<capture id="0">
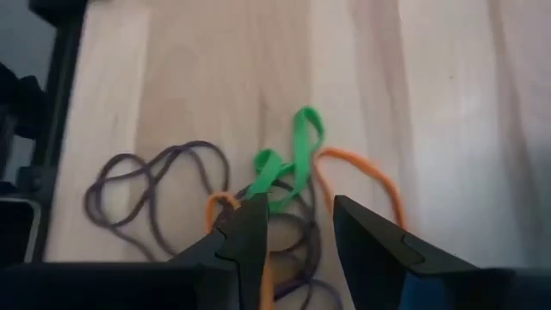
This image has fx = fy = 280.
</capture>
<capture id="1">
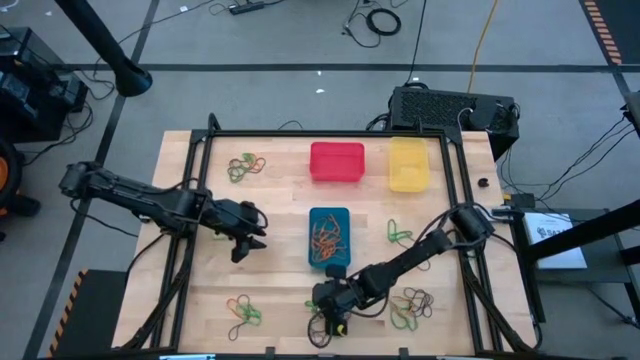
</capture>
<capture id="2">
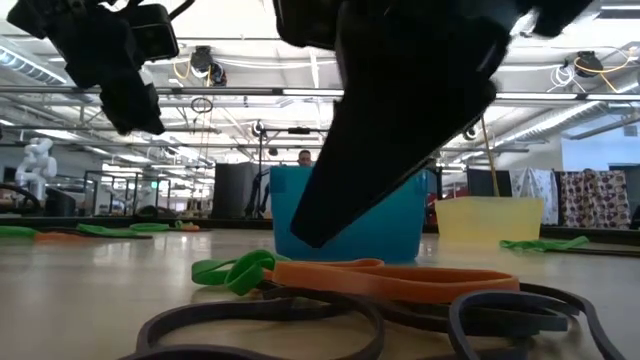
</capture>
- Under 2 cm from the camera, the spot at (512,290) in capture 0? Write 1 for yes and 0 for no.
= 0
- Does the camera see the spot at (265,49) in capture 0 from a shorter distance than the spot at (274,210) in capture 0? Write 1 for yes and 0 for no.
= 0
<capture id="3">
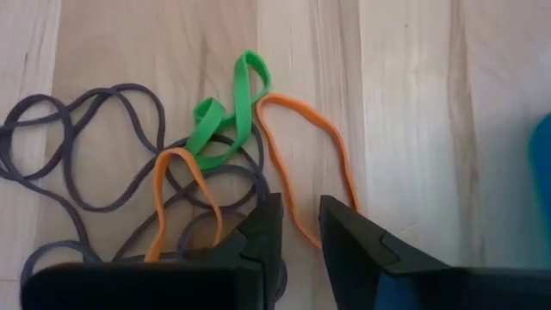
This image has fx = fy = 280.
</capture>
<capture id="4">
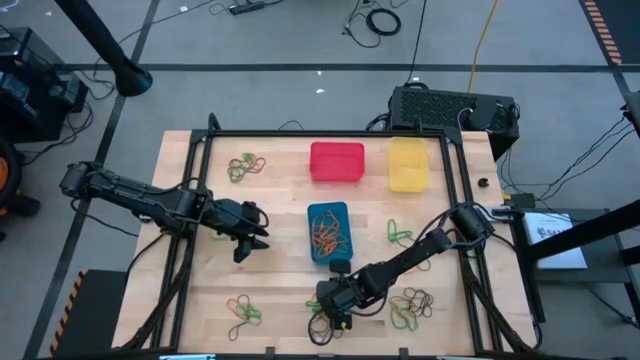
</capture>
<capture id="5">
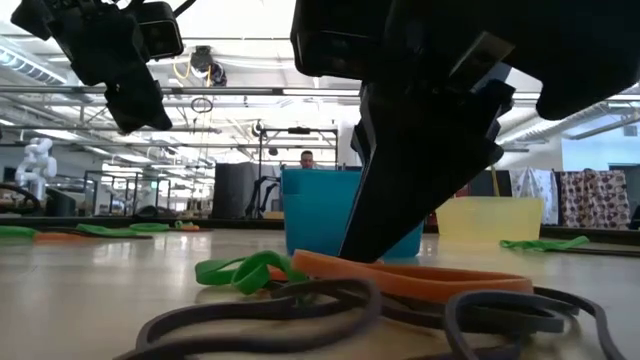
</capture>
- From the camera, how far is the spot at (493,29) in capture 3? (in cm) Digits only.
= 12.6
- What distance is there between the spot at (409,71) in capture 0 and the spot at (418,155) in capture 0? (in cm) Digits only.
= 4.3
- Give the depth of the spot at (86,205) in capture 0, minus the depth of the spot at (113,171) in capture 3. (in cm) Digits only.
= 2.4
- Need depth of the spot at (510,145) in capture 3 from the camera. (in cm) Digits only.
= 11.9
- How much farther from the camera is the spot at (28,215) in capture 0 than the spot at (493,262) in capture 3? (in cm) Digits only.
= 2.1
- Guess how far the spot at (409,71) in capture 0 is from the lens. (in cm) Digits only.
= 13.7
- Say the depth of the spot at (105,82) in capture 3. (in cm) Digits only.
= 12.7
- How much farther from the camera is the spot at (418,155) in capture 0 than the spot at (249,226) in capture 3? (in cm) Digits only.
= 5.2
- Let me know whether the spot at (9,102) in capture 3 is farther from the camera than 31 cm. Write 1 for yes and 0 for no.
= 0
